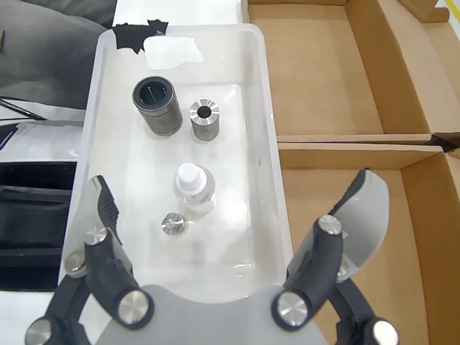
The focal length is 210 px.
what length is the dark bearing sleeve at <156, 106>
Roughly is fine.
8 cm.
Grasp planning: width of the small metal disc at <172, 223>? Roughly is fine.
3 cm.
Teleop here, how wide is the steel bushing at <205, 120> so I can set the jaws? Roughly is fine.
4 cm.
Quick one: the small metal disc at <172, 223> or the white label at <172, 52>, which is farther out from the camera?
The white label.
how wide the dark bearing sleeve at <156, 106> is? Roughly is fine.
5 cm.
